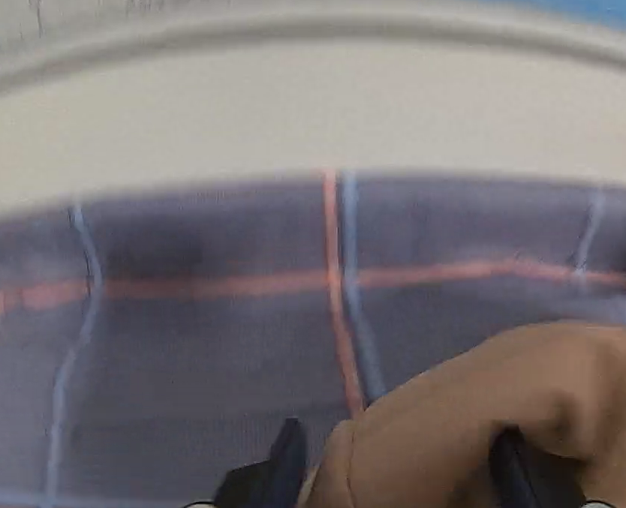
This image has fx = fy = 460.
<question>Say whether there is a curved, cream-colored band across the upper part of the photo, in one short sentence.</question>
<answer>Yes, a curved cream band runs across the upper part.</answer>
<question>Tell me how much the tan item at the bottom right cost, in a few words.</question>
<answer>Can't tell from the photo.</answer>
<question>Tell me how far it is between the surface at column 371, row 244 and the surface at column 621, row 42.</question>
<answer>Somewhere around 184 millimeters.</answer>
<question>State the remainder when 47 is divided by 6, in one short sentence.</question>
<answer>The remainder is 5.</answer>
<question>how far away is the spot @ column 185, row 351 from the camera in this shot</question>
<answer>Approximately 250 millimeters.</answer>
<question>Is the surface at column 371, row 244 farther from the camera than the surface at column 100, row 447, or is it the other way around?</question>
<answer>Looks like the surface at column 371, row 244.</answer>
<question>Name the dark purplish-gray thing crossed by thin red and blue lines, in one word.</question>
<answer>Cloth</answer>
